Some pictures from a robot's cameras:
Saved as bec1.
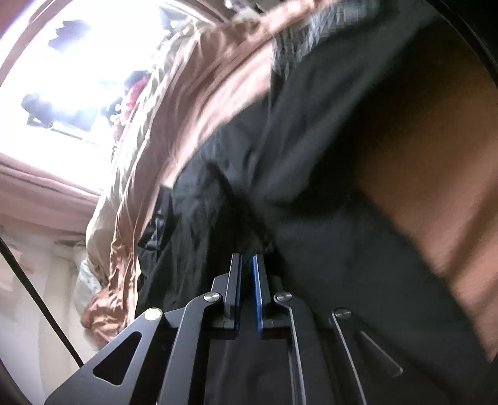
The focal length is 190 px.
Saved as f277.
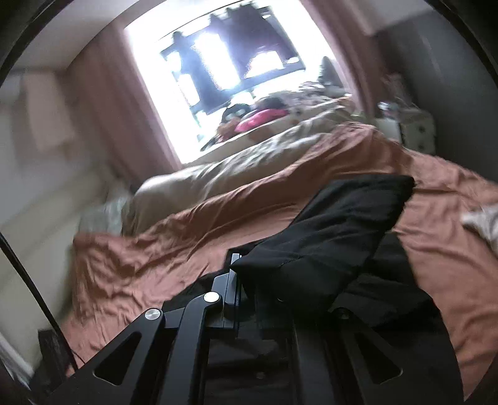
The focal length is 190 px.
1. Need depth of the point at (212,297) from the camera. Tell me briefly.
Somewhere near 75 mm.
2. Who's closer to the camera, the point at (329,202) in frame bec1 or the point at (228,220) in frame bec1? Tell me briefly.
The point at (329,202) in frame bec1.
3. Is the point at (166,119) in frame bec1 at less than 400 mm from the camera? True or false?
false
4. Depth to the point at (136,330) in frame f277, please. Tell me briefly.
The camera is 52 mm from the point at (136,330) in frame f277.
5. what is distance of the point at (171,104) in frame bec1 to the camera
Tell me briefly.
The camera is 547 mm from the point at (171,104) in frame bec1.
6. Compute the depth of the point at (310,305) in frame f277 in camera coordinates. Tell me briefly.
The depth is 64 mm.
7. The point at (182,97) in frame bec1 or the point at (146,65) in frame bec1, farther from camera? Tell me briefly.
The point at (146,65) in frame bec1, it's more distant.
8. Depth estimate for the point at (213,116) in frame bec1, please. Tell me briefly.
Estimated at 360 mm.
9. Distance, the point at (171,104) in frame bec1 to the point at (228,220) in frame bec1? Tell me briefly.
About 557 mm, straight-line.
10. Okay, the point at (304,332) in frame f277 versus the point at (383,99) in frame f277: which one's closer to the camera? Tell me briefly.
Going with the point at (304,332) in frame f277.
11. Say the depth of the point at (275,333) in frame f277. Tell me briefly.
Somewhere near 63 mm.
